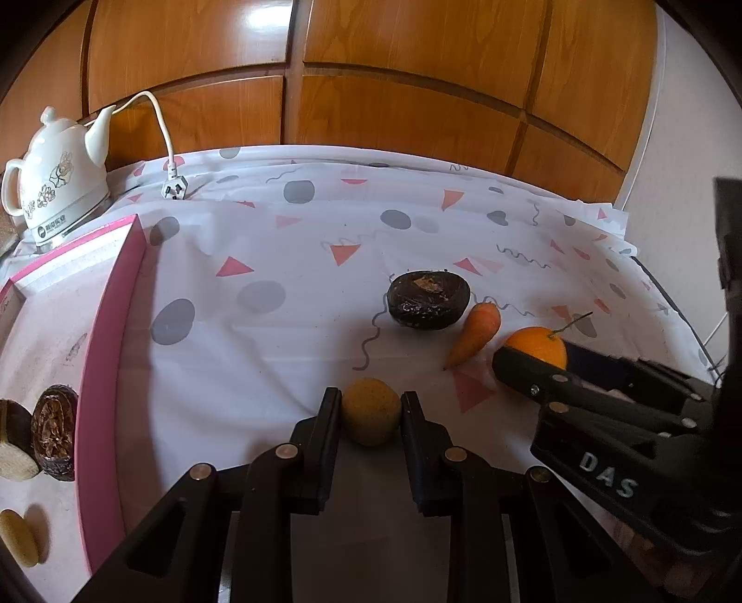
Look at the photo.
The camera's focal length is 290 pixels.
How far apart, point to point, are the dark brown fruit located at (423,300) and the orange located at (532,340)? 2.4 inches
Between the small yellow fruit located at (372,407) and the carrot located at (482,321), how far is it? 3.5 inches
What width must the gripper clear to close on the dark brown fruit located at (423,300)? 1.8 inches
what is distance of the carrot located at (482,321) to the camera 6.1 inches
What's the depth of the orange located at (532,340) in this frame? 5.0 inches
